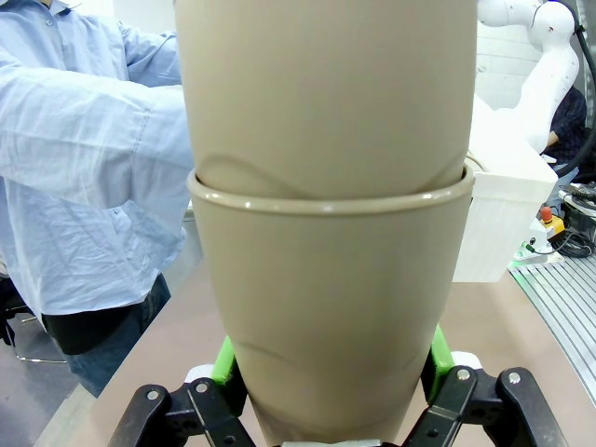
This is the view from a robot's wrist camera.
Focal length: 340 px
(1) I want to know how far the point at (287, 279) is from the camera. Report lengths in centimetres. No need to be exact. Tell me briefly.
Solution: Somewhere near 7 centimetres.
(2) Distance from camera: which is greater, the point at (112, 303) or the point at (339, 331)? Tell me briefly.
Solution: The point at (112, 303) is farther.
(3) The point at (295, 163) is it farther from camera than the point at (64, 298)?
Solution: Nope.
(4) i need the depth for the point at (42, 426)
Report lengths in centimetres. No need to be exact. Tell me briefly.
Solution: Depth: 115 centimetres.
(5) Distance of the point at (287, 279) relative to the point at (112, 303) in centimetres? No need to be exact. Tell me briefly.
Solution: Approximately 53 centimetres.
